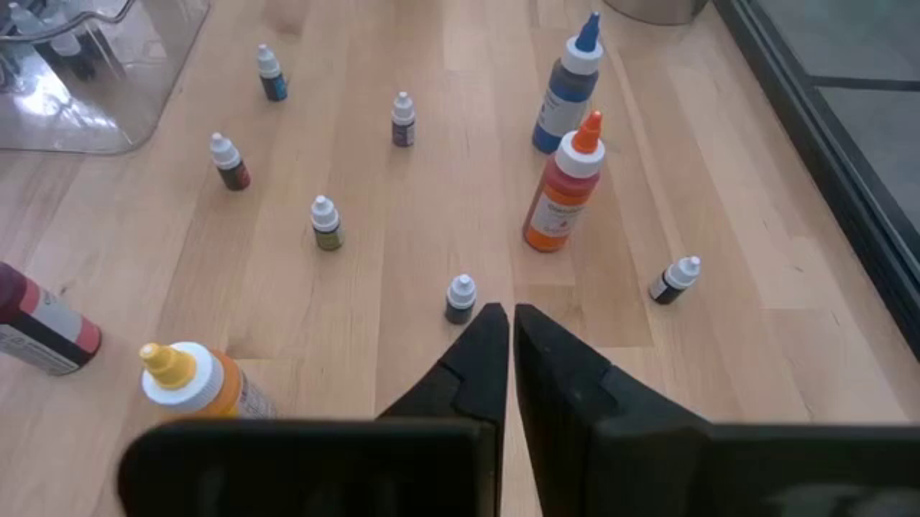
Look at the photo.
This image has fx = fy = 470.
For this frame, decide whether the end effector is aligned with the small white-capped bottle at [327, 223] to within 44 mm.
no

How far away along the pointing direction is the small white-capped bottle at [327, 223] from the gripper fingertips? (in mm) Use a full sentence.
The forward distance from the fingertips along the gripper's pointing direction to the small white-capped bottle at [327, 223] is 204 mm.

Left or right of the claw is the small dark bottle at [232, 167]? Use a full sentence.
To center on the small dark bottle at [232, 167], the arm must translate left.

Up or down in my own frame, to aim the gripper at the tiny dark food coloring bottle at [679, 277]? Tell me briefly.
Move the gripper down.

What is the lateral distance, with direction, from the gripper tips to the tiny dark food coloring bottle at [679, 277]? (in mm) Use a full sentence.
The TCP must translate sideways to align with the tiny dark food coloring bottle at [679, 277], by 136 mm to the right.

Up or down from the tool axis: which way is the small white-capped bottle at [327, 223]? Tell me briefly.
Shift down.

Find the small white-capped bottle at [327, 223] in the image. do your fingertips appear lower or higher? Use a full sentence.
In the image, the fingertips appear lower than the small white-capped bottle at [327, 223].

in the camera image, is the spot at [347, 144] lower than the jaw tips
No.

